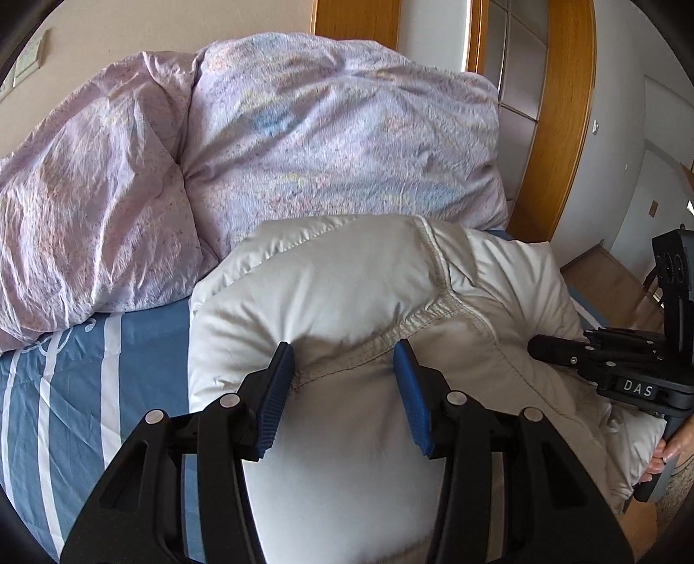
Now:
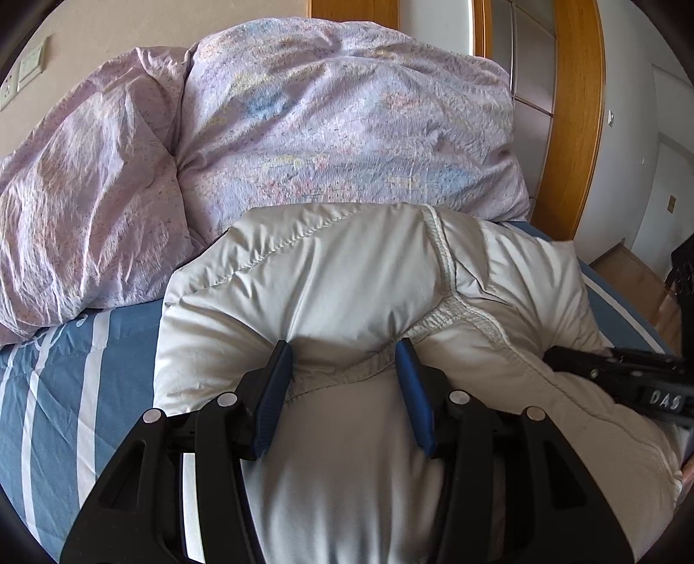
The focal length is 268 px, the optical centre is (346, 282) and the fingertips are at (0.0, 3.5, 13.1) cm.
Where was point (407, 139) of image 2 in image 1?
[401, 161]
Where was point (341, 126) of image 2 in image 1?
[341, 147]
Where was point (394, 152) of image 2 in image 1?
[389, 173]
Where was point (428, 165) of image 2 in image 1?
[417, 184]
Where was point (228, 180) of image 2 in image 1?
[236, 194]
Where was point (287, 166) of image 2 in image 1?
[292, 184]
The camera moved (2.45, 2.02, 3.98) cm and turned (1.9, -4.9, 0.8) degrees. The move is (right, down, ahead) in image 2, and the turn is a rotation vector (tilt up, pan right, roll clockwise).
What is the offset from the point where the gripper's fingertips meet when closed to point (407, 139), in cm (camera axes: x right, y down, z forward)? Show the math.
Same point in image 1: (401, 161)
Lens distortion: too large to triangulate
Depth ≈ 28.3 cm
Right of the camera ≈ 7.4 cm
Down from the camera ≈ -17.2 cm
Offset = (right, down, depth) − fingertips = (7.4, -17.2, 28.3) − (0.0, 3.5, 13.1) = (7.4, -20.7, 15.2) cm
Would closing now pinch that exact spot? no
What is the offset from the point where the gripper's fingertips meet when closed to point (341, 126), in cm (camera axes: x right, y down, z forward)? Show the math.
Same point in image 1: (341, 147)
Lens distortion: too large to triangulate
Depth ≈ 27.4 cm
Right of the camera ≈ -0.5 cm
Down from the camera ≈ -18.2 cm
Offset = (right, down, depth) − fingertips = (-0.5, -18.2, 27.4) − (0.0, 3.5, 13.1) = (-0.5, -21.7, 14.3) cm
Would closing now pinch that exact spot? no
